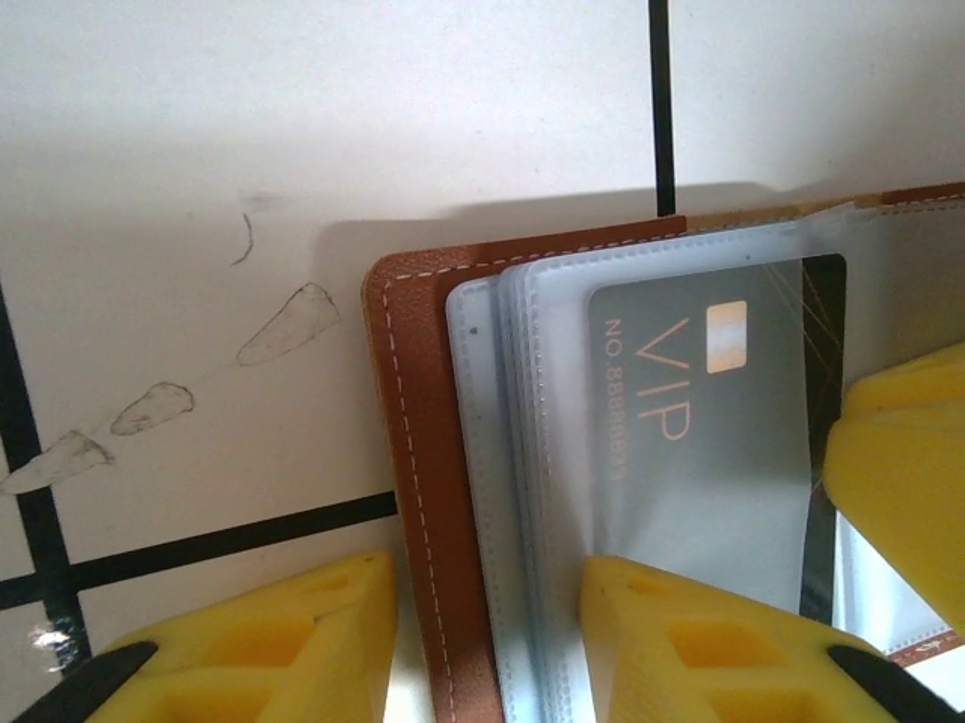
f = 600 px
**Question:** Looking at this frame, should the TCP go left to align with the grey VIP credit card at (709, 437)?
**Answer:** No

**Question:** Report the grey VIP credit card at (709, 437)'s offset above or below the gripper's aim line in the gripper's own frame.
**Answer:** It's 0.020 metres up.

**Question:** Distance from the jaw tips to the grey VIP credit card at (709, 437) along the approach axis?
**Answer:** The grey VIP credit card at (709, 437): 0.010 metres.

